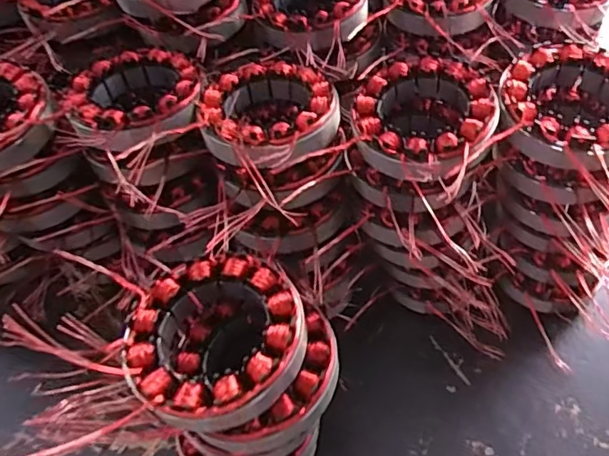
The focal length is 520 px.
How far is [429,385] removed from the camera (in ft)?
1.29

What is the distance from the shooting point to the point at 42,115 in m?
0.35

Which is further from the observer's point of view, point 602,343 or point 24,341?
point 602,343

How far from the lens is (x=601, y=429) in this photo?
353 mm

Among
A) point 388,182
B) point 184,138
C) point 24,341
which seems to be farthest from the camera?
point 184,138

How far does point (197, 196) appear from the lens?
37.7 centimetres

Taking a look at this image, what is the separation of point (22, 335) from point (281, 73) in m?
0.21

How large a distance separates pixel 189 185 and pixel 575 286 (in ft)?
0.96

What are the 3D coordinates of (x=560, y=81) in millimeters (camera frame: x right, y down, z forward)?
(168, -96, 319)

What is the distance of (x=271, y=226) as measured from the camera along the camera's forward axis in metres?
0.34

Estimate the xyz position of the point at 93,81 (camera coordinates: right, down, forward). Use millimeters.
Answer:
(-137, -97, 353)

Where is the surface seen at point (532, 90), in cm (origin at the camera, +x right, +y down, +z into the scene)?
(14.5, -8.8, 31.1)

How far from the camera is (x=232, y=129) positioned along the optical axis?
1.023ft

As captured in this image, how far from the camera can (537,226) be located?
0.35 metres

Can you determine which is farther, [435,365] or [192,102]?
[435,365]

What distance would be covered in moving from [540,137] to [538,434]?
0.22 metres

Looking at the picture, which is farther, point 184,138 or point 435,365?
point 435,365

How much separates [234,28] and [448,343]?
0.30 meters

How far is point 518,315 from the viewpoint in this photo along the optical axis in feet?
1.32

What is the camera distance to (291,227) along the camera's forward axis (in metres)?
0.34

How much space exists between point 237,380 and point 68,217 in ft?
0.72

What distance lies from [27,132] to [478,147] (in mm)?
274

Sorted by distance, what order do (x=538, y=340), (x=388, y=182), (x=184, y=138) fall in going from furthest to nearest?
(x=538, y=340)
(x=184, y=138)
(x=388, y=182)
